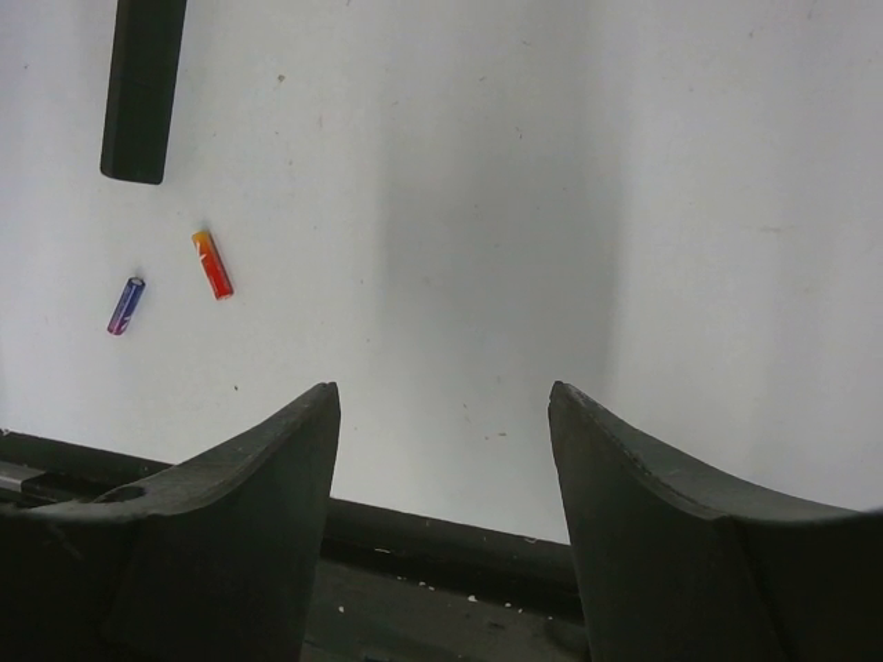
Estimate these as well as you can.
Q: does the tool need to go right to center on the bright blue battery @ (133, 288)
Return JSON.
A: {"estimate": false}
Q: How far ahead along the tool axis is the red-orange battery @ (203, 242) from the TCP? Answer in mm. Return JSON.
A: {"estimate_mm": 171}
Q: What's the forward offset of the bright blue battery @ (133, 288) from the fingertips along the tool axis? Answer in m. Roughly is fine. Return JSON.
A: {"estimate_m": 0.17}
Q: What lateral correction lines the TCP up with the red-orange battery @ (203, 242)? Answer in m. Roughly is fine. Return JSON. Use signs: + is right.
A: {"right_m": -0.15}
